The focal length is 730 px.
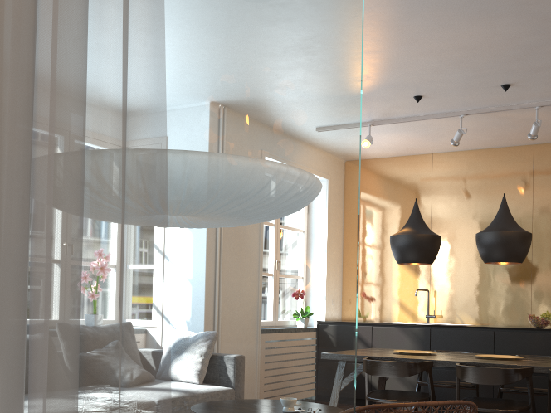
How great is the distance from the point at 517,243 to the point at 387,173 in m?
3.19

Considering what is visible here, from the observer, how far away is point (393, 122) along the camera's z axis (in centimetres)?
692

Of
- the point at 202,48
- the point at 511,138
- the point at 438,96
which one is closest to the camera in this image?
the point at 202,48

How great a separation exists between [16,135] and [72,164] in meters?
0.10

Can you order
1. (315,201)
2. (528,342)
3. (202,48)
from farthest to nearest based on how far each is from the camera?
(528,342) > (202,48) > (315,201)

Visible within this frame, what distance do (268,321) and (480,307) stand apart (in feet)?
21.0

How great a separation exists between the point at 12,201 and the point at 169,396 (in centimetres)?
37

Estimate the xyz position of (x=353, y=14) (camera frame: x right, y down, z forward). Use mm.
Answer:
(195, -482, 1933)

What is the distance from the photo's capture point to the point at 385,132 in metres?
7.44

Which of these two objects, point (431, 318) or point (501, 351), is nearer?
point (501, 351)

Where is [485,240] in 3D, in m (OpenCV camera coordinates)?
(1.58, 0.26, 5.61)

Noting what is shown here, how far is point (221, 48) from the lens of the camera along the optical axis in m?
2.13

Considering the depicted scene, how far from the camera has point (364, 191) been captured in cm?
872

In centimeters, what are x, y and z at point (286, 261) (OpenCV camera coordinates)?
(3, 15, 193)

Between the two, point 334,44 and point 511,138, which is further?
point 511,138

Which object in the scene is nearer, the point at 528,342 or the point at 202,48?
the point at 202,48

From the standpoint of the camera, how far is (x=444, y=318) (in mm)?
8055

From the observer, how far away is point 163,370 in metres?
1.06

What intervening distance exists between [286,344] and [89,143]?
1.00 meters

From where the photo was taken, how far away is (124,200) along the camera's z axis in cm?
108

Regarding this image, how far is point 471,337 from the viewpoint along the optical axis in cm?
719

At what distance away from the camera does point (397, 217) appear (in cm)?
848

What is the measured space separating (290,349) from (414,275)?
6.59 m
